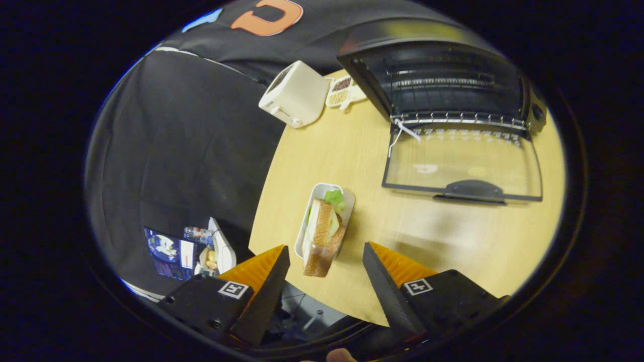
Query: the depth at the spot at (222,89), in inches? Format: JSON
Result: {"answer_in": 23.5}
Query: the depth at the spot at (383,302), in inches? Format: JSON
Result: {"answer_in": 3.0}
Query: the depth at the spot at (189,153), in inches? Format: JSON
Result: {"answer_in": 24.5}
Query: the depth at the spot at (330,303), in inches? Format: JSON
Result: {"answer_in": 9.4}
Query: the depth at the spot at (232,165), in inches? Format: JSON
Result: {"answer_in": 31.7}
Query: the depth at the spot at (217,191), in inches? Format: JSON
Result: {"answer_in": 30.9}
